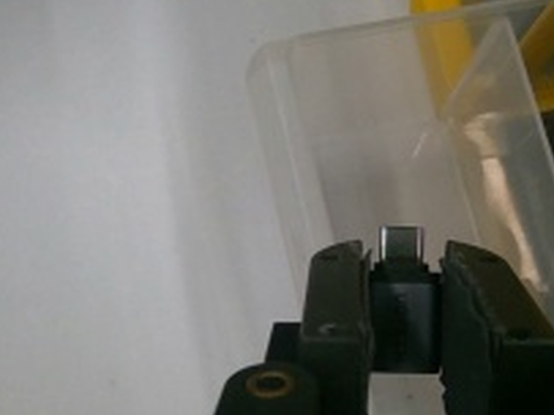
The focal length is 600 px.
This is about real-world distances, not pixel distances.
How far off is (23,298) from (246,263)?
0.302 feet

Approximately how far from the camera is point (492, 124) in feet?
0.66

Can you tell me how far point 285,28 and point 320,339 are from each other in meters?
0.24

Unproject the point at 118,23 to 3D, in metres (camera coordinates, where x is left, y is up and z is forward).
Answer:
(0.071, 0.084, 0.287)

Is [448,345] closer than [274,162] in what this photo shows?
Yes

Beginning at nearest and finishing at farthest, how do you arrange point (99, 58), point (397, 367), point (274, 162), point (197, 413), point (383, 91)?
point (397, 367), point (274, 162), point (383, 91), point (197, 413), point (99, 58)

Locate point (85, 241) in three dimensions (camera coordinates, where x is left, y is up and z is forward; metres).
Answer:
(0.080, -0.015, 0.260)

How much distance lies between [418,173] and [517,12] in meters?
0.10

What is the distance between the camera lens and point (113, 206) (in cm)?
26.4

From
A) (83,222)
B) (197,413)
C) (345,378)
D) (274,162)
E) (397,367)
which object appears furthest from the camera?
(83,222)

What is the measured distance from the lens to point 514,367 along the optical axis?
0.227 ft

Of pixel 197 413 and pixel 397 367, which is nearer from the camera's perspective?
pixel 397 367

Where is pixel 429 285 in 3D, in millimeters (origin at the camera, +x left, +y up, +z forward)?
(-26, -13, 98)

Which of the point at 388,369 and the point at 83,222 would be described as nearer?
the point at 388,369

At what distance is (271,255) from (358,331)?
184mm

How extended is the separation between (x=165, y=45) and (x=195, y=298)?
0.12 m

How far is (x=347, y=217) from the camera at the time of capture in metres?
0.26

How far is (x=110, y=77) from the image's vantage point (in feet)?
0.92

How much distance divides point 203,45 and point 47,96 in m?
0.07

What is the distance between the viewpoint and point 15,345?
249 mm

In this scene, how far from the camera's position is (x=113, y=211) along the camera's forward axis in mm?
264

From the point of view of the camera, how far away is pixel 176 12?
0.948 feet

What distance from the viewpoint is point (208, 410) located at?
0.795 feet
